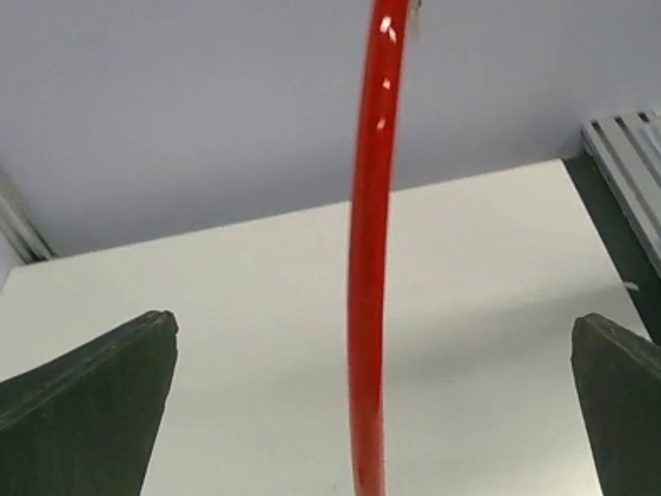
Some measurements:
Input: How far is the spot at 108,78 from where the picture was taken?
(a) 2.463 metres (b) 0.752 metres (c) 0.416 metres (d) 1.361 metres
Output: b
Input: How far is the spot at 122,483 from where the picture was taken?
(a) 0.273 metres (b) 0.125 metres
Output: b
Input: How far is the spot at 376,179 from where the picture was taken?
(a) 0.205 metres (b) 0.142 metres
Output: a
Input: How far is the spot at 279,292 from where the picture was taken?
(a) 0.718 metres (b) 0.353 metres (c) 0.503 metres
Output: a
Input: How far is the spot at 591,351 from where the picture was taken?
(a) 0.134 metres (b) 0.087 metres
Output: a
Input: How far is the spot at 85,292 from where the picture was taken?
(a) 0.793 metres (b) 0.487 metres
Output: a
